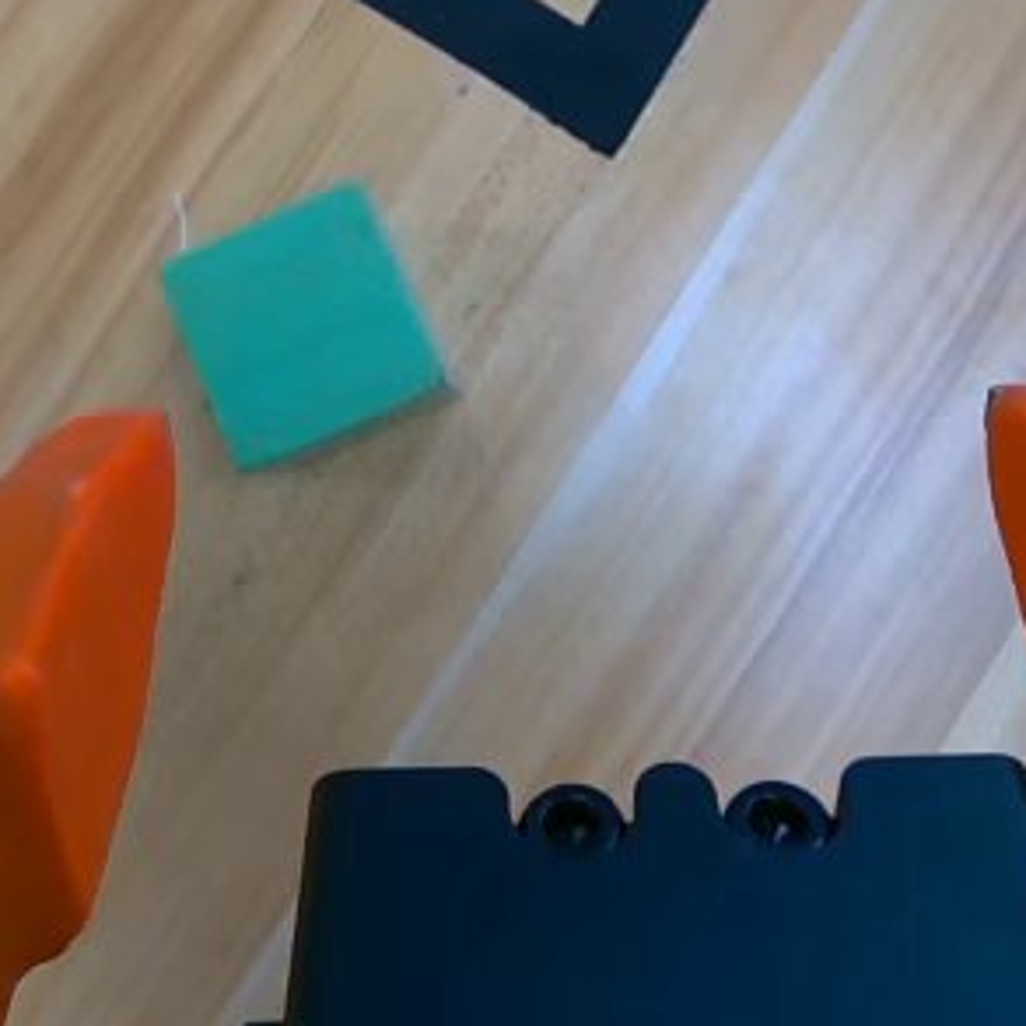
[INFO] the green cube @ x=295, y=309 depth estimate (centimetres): 24.4
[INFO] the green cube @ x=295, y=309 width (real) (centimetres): 4.0
